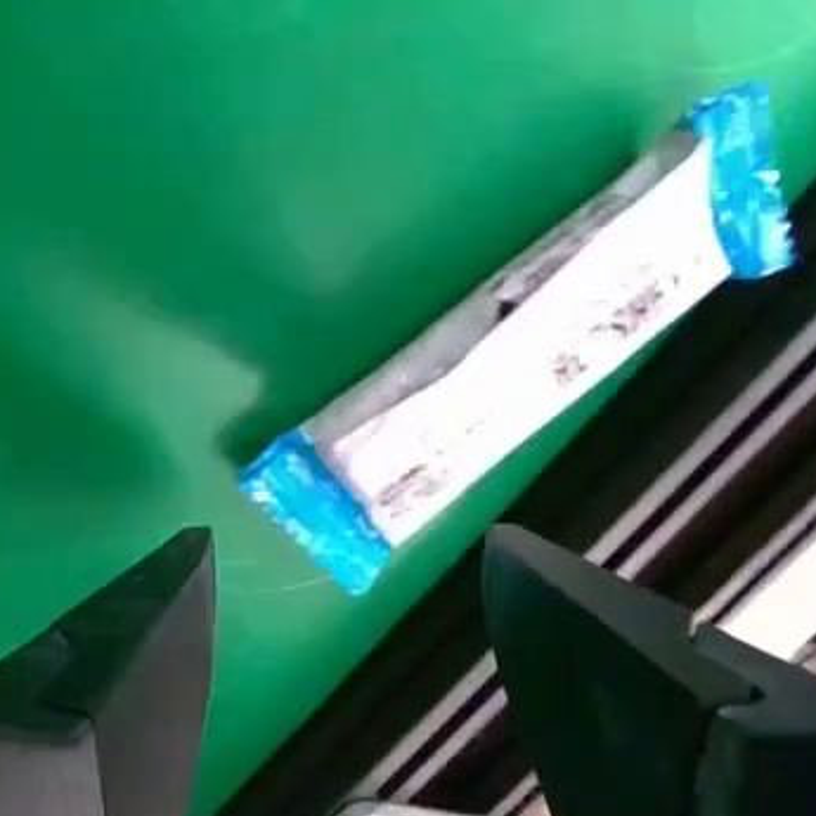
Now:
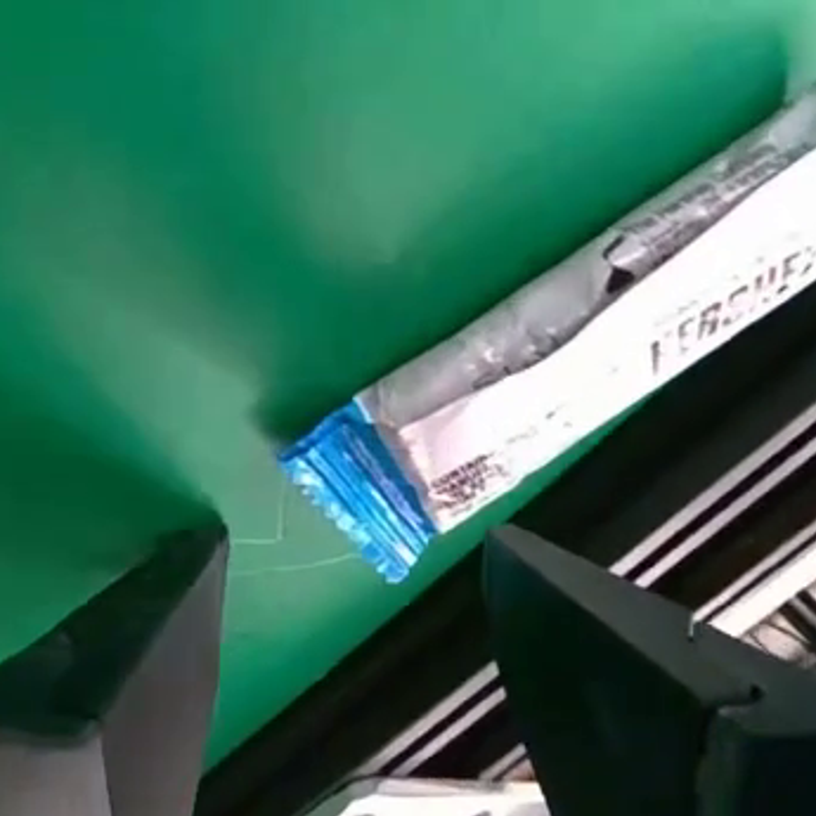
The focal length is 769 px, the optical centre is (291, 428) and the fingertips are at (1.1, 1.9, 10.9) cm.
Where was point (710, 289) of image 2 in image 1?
[586, 313]
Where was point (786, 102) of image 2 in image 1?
[635, 160]
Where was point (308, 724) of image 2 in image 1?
[308, 752]
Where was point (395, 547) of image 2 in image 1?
[353, 559]
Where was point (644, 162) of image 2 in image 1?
[526, 210]
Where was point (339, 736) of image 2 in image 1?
[337, 764]
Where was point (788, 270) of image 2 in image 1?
[657, 294]
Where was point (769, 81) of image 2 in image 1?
[617, 144]
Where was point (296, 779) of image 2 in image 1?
[300, 805]
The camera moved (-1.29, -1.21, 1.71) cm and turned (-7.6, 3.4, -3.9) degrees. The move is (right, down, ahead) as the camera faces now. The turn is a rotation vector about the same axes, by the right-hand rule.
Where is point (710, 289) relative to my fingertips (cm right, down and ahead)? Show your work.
Same point in image 1: (586, 313)
Lens distortion: small
Without the rotation = (586, 313) rotated by (7.6, -3.4, 3.9) degrees = (553, 229)
Parallax in x = 553 - 710 = -157 px
Pixels from centre = 553 - 291 = 262 px
Depth = (focal length · move right - pixels from centre · move ahead) / parallax = (769 · (-1.29) - 262 · 1.71) / (-157) = (-992.01 - 448.02) / (-157) = -1440.03 / (-157) = 9.2 cm
Right of the camera = (x - centre x) · depth / focal length = (710 - 291) · 9.2 / 769 = 5.0 cm
Down from the camera = (y - centre y) · depth / focal length = (289 - 428) · 9.2 / 769 = -1.7 cm
Offset = (right, down, depth) - fingertips = (5.0, -1.7, 9.2) - (1.1, 1.9, 10.9) = (3.9, -3.6, -1.7) cm
Between the fingers? no
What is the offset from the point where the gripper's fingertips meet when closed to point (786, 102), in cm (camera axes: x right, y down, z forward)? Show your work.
Same point in image 1: (635, 160)
Lens distortion: small
Without the rotation = (635, 160) rotated by (7.6, -3.4, 3.9) degrees = (620, 72)
Parallax in x = 620 - 786 = -166 px
Pixels from centre = 620 - 291 = 329 px
Depth = (focal length · move right - pixels from centre · move ahead) / parallax = (769 · (-1.29) - 329 · 1.71) / (-166) = (-992.01 - 562.59) / (-166) = -1554.6 / (-166) = 9.4 cm
Right of the camera = (x - centre x) · depth / focal length = (786 - 291) · 9.4 / 769 = 6.1 cm
Down from the camera = (y - centre y) · depth / focal length = (102 - 428) · 9.4 / 769 = -4.0 cm
Offset = (right, down, depth) - fingertips = (6.1, -4.0, 9.4) - (1.1, 1.9, 10.9) = (5.0, -5.9, -1.5) cm
Between the fingers? no
